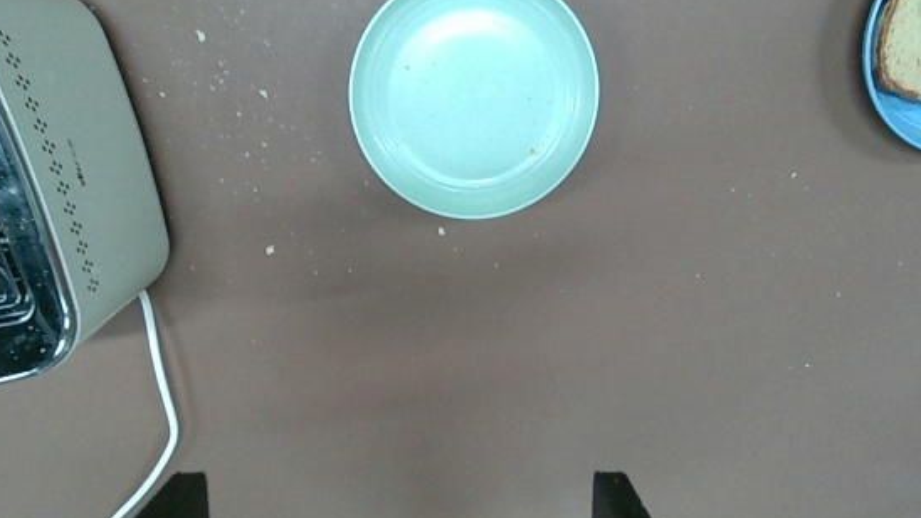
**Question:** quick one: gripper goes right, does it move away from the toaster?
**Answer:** Yes

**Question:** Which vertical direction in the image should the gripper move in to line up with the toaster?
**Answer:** Up

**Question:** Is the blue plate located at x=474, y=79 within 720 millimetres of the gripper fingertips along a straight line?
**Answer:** Yes

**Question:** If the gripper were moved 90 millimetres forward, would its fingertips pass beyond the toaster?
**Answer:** No

